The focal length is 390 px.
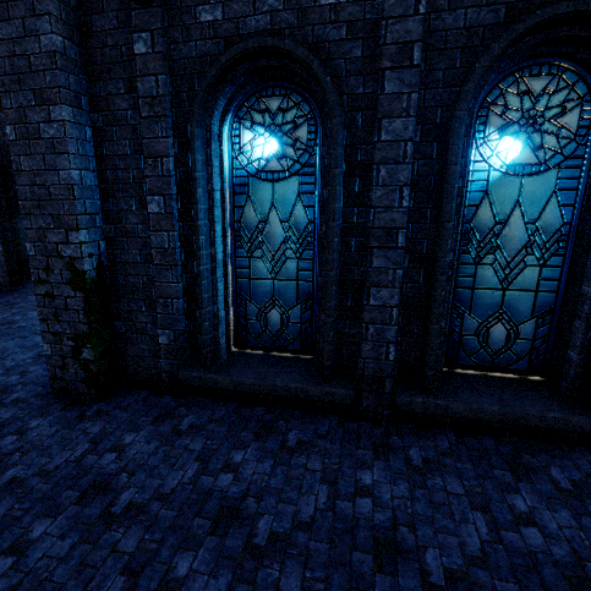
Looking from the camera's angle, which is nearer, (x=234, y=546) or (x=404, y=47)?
(x=234, y=546)

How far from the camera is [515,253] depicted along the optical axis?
5123 mm

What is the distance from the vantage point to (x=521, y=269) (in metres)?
5.16

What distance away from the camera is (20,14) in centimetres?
455

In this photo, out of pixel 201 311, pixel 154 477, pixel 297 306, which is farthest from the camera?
pixel 297 306

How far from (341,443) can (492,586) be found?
2072 mm

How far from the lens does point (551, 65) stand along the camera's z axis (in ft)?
15.2

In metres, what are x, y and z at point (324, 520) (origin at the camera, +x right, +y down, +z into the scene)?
(0.27, 2.19, 3.77)

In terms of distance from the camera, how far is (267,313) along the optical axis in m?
5.88

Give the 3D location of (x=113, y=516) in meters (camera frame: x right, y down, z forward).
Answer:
(-1.81, 2.19, 3.65)

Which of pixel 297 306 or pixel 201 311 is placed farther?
pixel 297 306

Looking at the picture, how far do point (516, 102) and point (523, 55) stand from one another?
45 cm

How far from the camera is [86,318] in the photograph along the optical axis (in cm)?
542

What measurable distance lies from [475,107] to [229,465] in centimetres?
480

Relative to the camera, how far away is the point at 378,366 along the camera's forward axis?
5.29m

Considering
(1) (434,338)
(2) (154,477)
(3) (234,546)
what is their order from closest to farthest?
(3) (234,546)
(2) (154,477)
(1) (434,338)

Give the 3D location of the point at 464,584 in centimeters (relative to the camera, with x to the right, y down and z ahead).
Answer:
(135, 234, 324)

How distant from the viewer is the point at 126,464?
440cm

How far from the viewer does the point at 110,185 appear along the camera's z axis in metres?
5.40

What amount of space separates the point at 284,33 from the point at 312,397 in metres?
4.42

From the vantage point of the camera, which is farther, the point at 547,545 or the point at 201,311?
the point at 201,311

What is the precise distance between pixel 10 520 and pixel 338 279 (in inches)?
174

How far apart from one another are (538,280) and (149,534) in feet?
17.2
